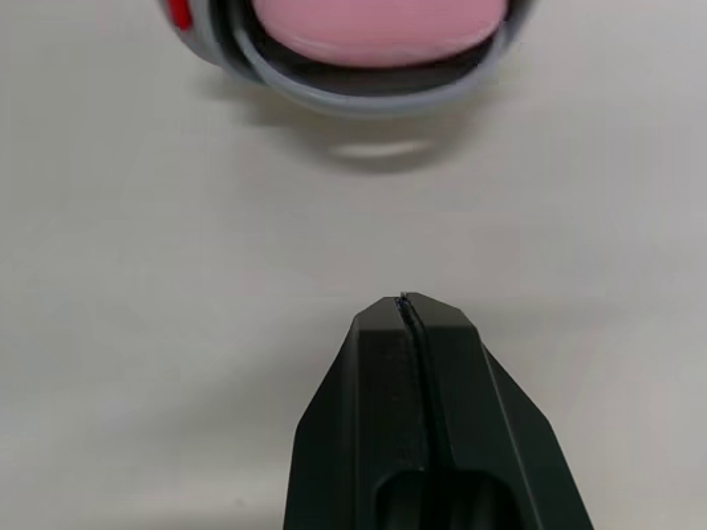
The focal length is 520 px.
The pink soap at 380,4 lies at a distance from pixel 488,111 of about 0.043 m.
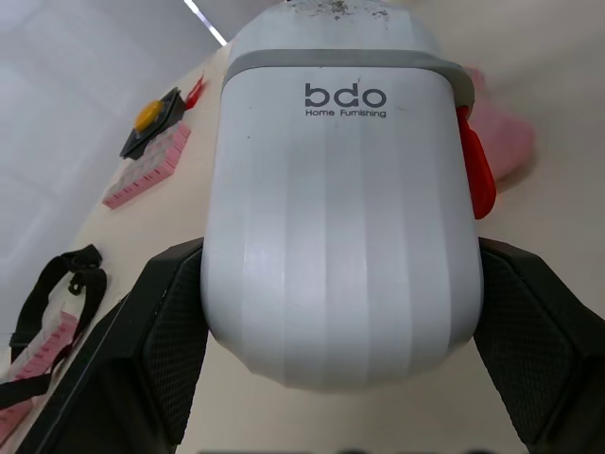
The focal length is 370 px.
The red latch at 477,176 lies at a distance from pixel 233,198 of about 0.067 m.
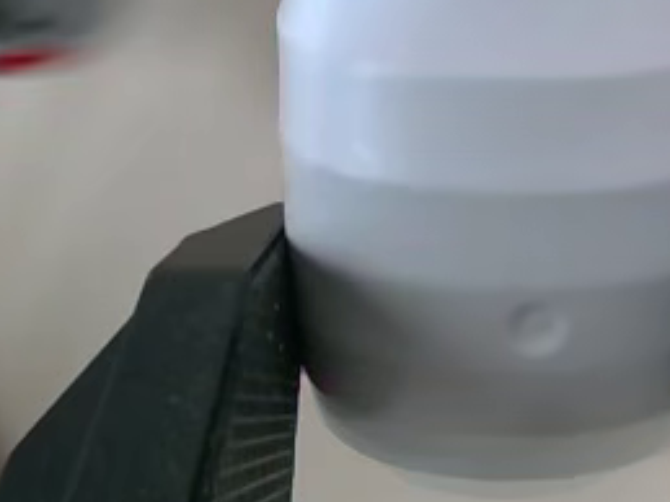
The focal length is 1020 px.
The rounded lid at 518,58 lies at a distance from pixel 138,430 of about 0.037 m.
